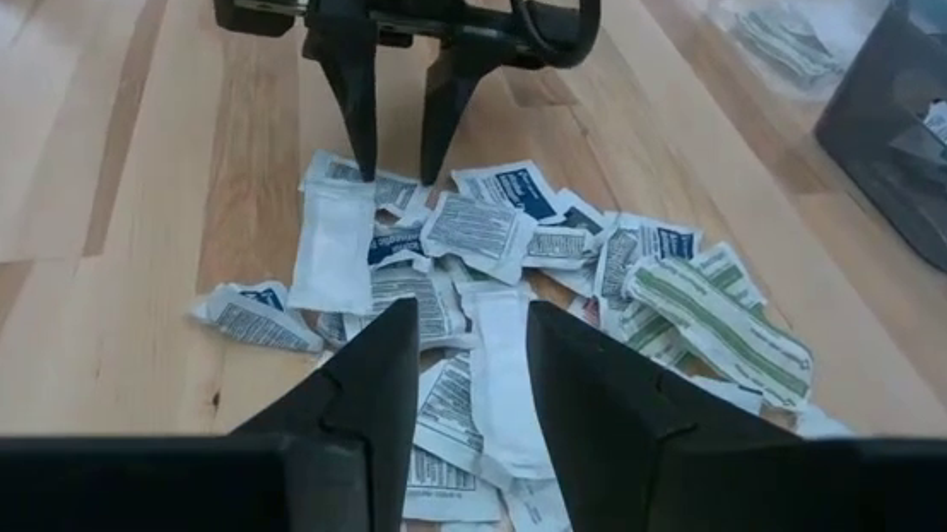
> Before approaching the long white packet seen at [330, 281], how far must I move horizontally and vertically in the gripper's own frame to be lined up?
It's 49 millimetres to the left and 50 millimetres down in the gripper's frame.
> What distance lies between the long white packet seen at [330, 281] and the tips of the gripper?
My estimate: 140 millimetres.
